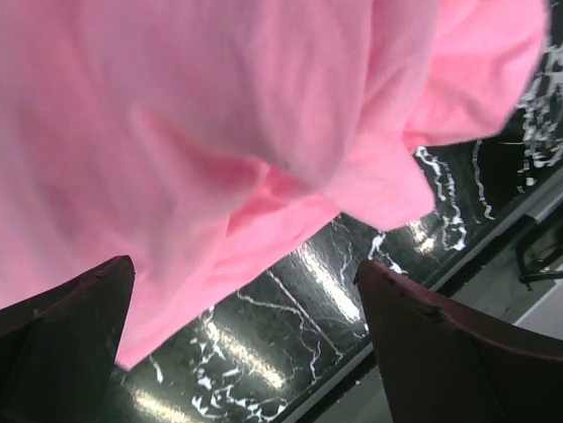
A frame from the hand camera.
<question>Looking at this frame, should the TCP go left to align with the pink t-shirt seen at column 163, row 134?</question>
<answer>yes</answer>
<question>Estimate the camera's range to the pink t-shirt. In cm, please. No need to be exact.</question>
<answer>17 centimetres</answer>
